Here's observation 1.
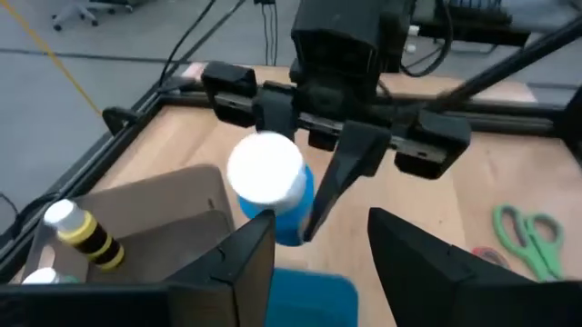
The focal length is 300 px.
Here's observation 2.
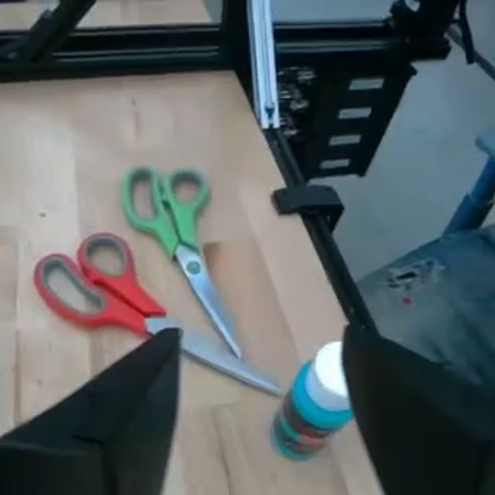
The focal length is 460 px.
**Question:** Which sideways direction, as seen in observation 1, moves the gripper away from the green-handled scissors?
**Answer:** Left.

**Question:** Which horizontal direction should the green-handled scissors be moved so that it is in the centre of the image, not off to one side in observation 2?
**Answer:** Right.

